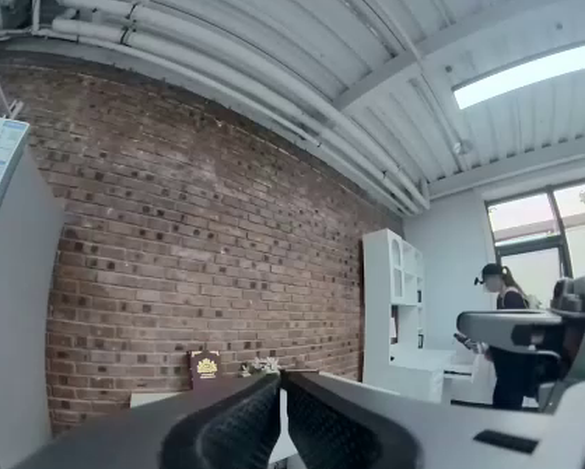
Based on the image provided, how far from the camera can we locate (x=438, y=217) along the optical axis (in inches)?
101.10

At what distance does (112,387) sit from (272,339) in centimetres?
88.4

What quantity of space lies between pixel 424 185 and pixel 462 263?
1130mm

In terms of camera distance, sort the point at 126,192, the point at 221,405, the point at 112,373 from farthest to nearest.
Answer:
the point at 126,192, the point at 112,373, the point at 221,405

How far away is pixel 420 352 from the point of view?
5.918ft

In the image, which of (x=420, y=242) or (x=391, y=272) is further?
(x=420, y=242)

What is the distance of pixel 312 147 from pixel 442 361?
2.207m

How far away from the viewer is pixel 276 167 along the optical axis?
1565 millimetres

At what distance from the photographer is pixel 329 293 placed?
5.216 ft

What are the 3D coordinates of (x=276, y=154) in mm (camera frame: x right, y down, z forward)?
(-119, -618, 1602)

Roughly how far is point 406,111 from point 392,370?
2.269 meters

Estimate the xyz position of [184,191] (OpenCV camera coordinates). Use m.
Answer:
(-0.582, -0.248, 1.066)

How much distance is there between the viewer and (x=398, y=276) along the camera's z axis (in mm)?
1777

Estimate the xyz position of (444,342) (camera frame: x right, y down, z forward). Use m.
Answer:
(1.865, 1.235, 2.047)

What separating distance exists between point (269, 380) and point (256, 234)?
1.232 meters

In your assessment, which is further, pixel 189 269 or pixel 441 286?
pixel 441 286

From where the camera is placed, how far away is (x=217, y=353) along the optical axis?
35.51 inches

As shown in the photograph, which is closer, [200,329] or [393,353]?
[200,329]

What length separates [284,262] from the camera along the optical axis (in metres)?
1.383

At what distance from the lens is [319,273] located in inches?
61.95

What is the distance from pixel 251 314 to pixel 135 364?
0.655 meters

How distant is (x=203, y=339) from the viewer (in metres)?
0.919

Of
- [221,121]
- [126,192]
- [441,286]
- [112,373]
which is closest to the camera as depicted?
[112,373]
